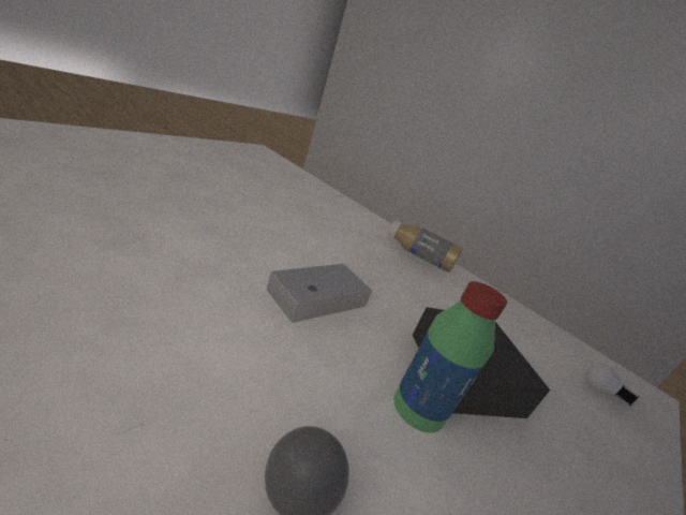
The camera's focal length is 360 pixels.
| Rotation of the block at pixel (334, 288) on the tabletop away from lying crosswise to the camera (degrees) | 38 deg |
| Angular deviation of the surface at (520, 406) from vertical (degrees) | 0 deg |
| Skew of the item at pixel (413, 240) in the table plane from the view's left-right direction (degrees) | 31 deg |
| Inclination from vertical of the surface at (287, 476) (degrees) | 38 deg |
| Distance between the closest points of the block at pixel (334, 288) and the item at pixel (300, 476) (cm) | 14.1cm |
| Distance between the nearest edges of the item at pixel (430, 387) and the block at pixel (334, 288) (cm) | 11.1cm |
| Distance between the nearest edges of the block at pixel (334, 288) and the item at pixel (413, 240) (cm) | 18.4cm |
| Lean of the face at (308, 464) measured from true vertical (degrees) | 65 deg |
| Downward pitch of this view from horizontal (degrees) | 26 deg |
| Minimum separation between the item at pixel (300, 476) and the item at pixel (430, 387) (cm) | 8.7cm |
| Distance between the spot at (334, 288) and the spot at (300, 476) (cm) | 22.8cm |
